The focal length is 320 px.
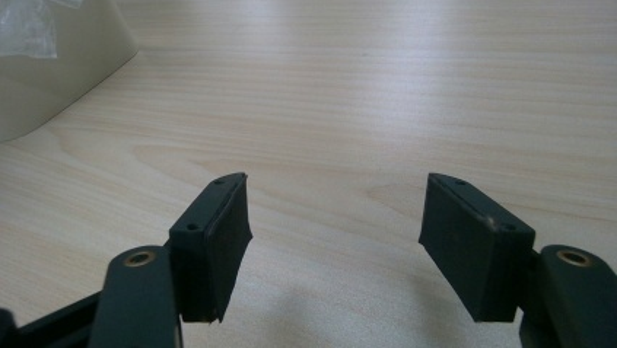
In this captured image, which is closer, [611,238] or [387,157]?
[611,238]

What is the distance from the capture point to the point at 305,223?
14.0 centimetres

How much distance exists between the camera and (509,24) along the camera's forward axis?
21.8 cm

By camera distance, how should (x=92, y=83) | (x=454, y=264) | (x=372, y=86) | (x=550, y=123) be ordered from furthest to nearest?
(x=92, y=83) > (x=372, y=86) > (x=550, y=123) > (x=454, y=264)

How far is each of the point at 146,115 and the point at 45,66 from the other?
0.274 feet

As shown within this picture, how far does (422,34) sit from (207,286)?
22.9cm

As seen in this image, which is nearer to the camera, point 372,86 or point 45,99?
point 372,86

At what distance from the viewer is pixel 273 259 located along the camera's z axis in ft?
0.429

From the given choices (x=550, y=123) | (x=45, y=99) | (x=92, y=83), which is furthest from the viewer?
(x=92, y=83)

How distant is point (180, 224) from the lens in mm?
69

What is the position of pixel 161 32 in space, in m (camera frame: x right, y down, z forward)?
(-0.148, -0.142, 0.316)

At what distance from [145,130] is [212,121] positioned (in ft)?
0.154

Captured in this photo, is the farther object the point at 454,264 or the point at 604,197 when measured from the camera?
the point at 604,197

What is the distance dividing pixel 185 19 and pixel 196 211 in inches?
12.65

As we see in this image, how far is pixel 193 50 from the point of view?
0.276m

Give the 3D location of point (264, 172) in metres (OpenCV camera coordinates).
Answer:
(-0.023, -0.001, 0.164)

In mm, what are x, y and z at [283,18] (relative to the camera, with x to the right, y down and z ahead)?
(-23, -143, 289)

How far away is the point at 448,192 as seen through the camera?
0.274 feet

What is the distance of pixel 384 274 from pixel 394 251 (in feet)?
0.035

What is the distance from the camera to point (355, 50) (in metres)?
0.230

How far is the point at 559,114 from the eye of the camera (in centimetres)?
15.7

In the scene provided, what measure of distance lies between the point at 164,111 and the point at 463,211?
0.671 ft

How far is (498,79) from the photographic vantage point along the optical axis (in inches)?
7.18
